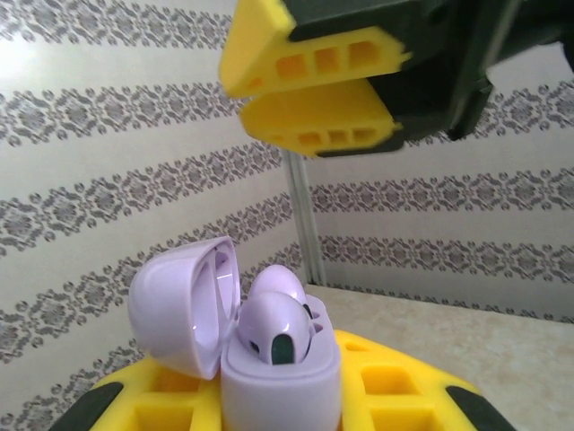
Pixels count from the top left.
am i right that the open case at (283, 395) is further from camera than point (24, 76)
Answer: No.
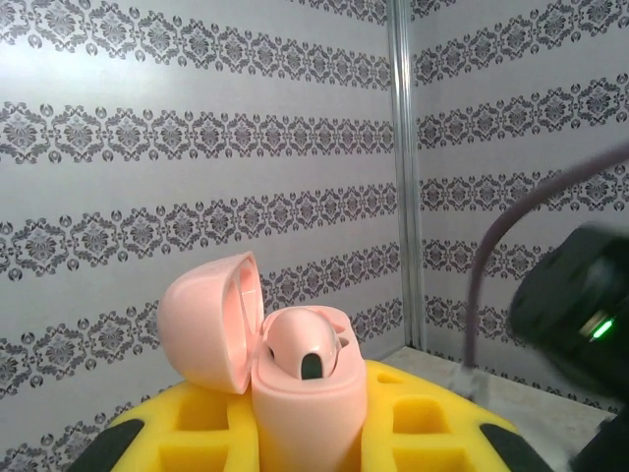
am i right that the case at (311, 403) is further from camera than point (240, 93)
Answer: No.
